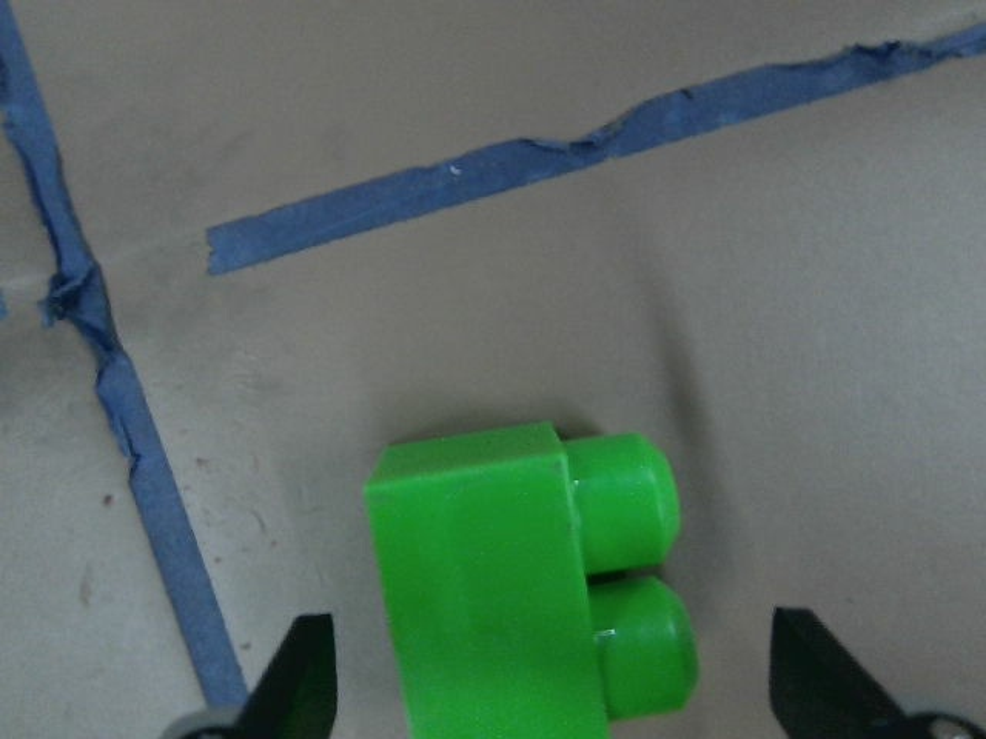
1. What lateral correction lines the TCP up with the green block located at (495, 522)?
My estimate is 0.5 inches left.
